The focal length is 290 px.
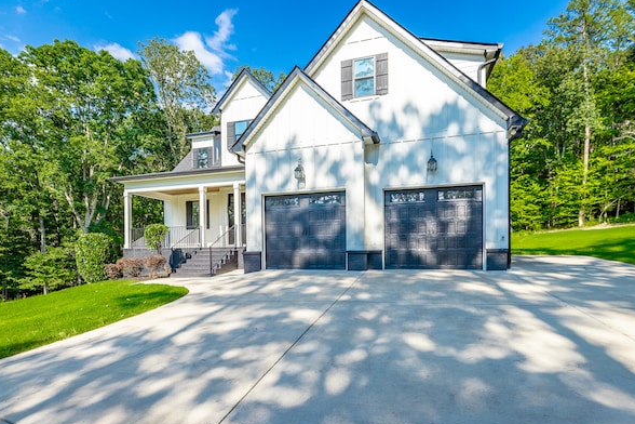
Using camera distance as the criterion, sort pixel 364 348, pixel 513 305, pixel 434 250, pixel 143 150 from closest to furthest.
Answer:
1. pixel 364 348
2. pixel 513 305
3. pixel 434 250
4. pixel 143 150

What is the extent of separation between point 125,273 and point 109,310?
649 centimetres

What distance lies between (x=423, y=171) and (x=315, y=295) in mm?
4996

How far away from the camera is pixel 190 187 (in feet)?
41.2

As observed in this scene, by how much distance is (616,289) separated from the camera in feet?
17.1

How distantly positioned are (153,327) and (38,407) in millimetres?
1954

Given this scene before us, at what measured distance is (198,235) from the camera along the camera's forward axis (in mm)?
14273

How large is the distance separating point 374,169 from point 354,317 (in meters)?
5.57

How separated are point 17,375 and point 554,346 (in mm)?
5529

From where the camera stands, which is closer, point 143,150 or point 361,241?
point 361,241

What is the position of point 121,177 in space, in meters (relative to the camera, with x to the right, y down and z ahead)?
(-8.99, -1.55, 13.38)

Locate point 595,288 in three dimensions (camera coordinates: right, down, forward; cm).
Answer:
(512, 141, 533)

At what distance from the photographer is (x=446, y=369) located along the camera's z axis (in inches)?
101

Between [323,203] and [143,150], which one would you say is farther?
[143,150]

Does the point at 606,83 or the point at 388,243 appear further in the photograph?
the point at 606,83

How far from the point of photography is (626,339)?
3057 millimetres

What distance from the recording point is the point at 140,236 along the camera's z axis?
1500 centimetres

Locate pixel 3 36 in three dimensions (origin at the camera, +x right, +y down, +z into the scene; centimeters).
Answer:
(-1736, -970, 1634)

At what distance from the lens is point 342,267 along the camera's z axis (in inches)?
339

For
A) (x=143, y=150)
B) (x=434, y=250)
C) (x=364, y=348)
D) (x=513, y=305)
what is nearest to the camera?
(x=364, y=348)

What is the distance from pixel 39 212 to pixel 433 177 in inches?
904

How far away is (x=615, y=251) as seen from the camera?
10.7m

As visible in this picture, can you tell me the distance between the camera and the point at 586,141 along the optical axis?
21.4 metres
